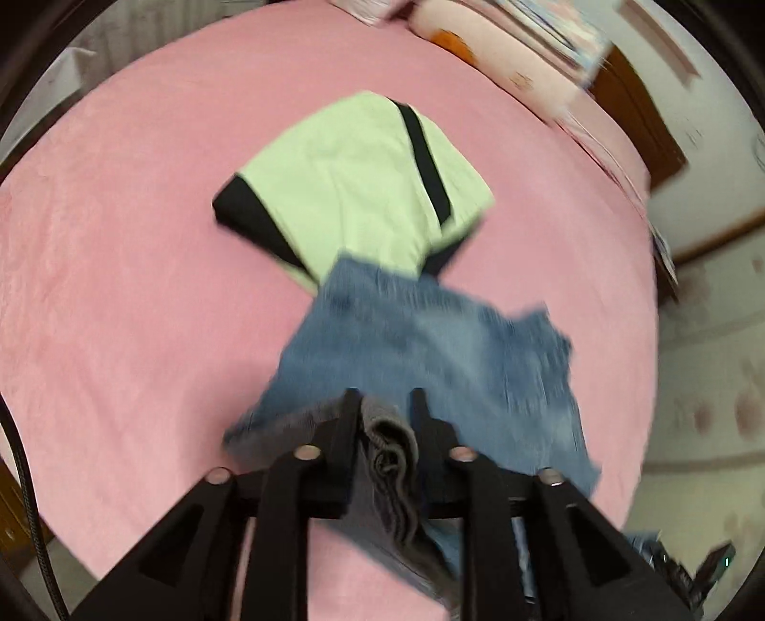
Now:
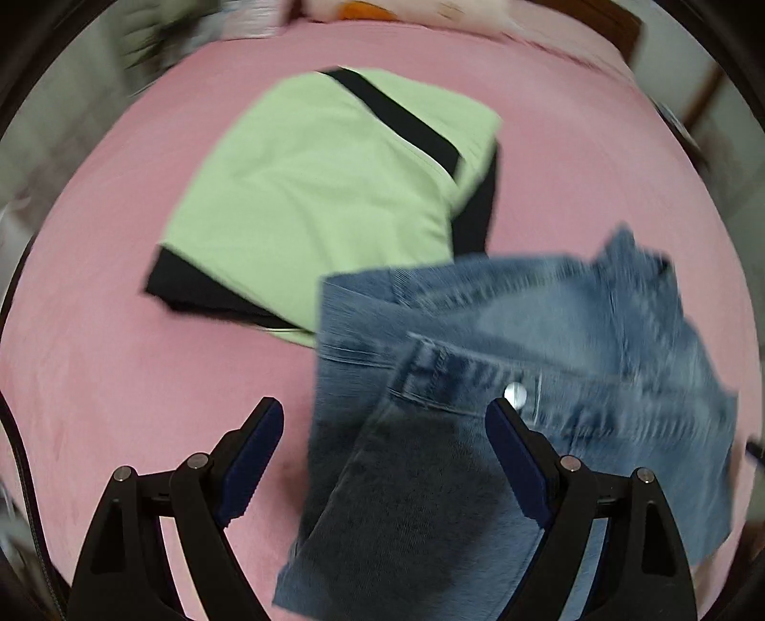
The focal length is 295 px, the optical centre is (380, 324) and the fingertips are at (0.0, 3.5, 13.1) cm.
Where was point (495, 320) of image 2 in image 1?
[427, 323]
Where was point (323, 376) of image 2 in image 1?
[313, 313]
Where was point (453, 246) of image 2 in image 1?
[421, 272]
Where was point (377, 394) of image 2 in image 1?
[342, 333]
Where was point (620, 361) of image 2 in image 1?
[502, 391]
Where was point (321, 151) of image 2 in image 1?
[368, 167]
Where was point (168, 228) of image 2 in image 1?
[249, 166]
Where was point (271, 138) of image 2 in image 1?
[341, 141]
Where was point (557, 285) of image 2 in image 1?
[475, 320]
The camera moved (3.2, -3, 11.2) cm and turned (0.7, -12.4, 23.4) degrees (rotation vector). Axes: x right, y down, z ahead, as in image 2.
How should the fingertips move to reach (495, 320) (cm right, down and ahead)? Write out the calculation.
Same point in image 1: (427, 323)
Lens distortion: small
With the camera's turn undone = (427, 323) rotated by (-0.7, 12.4, -23.4) degrees = (490, 293)
Parallax in y = 293 − 320 = -27 px
Pixels from centre = 293 − 324 = -31 px
Depth = (focal length × move down − pixels from centre × move ahead) / parallax = (295 × (-3) − (-31) × 11.2) / (-27) = (-885 − (-347.2)) / (-27) = -537.8 / (-27) = 19.9 cm
Right of the camera ≈ 8.1 cm
Down from the camera ≈ -0.3 cm
Offset = (right, down, depth) − fingertips = (8.1, -0.3, 19.9) − (0.0, 3.5, 13.1) = (8.1, -3.8, 6.8) cm
Between the fingers? no
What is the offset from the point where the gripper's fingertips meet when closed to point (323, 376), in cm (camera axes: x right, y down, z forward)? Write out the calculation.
Same point in image 1: (313, 313)
Lens distortion: small
With the camera's turn undone = (313, 313) rotated by (-0.7, 12.4, -23.4) degrees = (378, 331)
Parallax in x = 378 − 323 = 55 px
Pixels from centre = 378 − 380 = -2 px
Depth = (focal length × move right − pixels from centre × move ahead) / parallax = (295 × 3.2 − (-2) × 11.2) / 55 = (944 − (-22.4)) / 55 = 966.4 / 55 = 17.6 cm
Right of the camera = (x − centre x) × depth / focal length = (323 − 380) × 17.6 / 295 = -3.4 cm
Down from the camera = (y − centre y) × depth / focal length = (376 − 324) × 17.6 / 295 = 3.1 cm
Offset = (right, down, depth) − fingertips = (-3.4, 3.1, 17.6) − (0.0, 3.5, 13.1) = (-3.4, -0.4, 4.5) cm
Between the fingers? no
